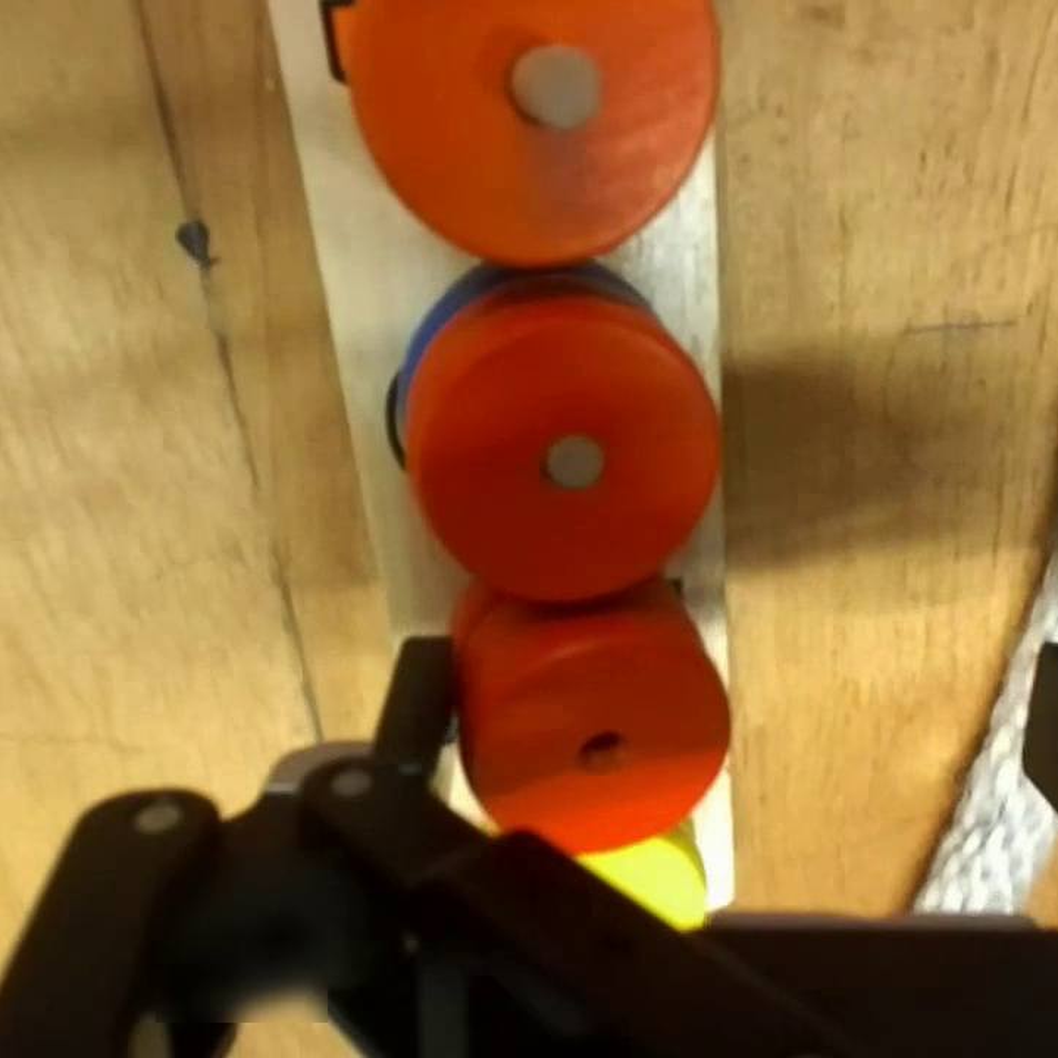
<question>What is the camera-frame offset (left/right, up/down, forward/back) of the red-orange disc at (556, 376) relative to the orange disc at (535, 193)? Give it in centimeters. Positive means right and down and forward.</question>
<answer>(+0.2, +1.8, +0.9)</answer>
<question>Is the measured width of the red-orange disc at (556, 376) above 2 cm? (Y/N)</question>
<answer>Y</answer>
